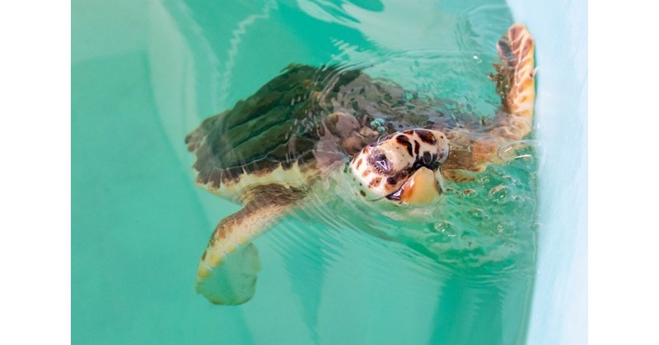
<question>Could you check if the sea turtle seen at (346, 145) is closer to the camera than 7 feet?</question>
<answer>yep</answer>
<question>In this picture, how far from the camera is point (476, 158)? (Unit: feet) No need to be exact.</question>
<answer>4 feet</answer>
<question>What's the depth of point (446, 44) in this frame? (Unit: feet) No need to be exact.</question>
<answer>5 feet</answer>
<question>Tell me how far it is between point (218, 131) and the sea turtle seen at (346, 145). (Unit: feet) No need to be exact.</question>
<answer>1 foot</answer>
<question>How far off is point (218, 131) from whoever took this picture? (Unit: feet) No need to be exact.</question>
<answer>5 feet</answer>
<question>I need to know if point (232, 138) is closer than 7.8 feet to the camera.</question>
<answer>yep</answer>
